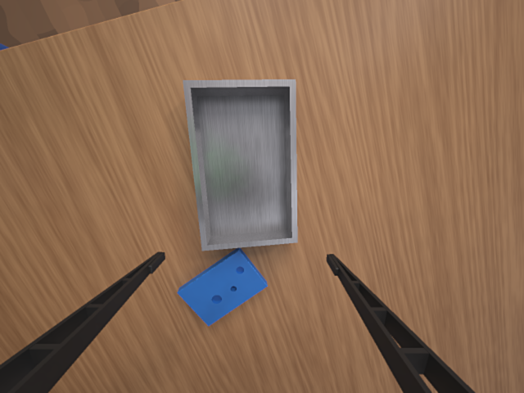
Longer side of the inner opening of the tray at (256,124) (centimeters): 13.6
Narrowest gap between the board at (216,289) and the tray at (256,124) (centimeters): 1.2
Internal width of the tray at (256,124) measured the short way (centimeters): 8.2
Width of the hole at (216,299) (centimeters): 1.1
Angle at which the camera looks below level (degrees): 78
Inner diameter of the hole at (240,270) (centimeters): 0.9
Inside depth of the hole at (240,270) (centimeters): 0.4
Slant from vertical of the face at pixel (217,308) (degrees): 90
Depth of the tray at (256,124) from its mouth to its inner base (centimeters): 2.3
